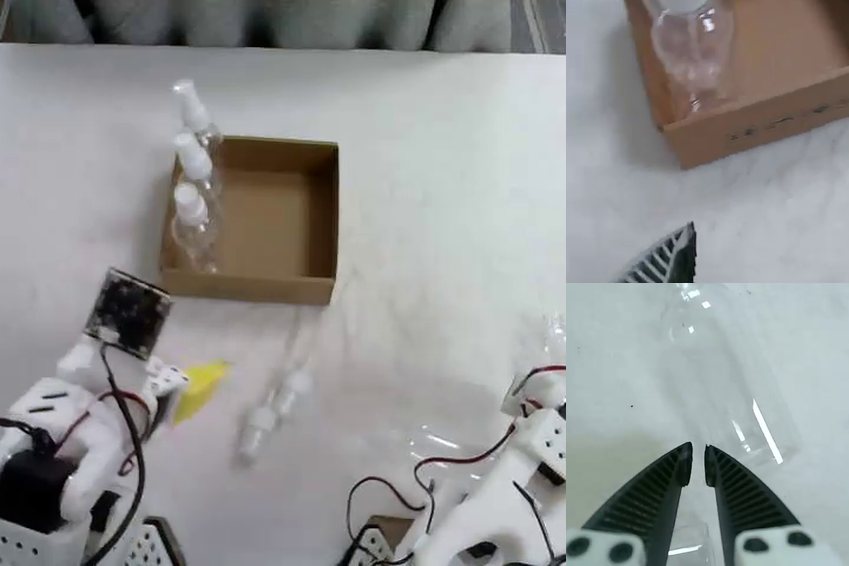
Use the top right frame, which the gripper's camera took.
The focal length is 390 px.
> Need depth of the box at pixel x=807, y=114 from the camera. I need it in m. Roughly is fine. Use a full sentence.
From the viewpoint of this photo, the box at pixel x=807, y=114 is 0.23 m away.
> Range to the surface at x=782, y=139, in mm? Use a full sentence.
The surface at x=782, y=139 lies at roughly 249 mm from the camera.
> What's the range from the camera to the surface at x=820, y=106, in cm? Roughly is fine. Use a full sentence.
The camera is separated from the surface at x=820, y=106 by 23 cm.
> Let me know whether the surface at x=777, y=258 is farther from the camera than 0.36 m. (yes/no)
No
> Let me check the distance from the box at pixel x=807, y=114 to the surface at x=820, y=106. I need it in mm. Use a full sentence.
The distance from the box at pixel x=807, y=114 to the surface at x=820, y=106 is 9 mm.
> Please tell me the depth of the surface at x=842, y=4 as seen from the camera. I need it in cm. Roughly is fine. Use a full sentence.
From the lens, the surface at x=842, y=4 is about 29 cm away.
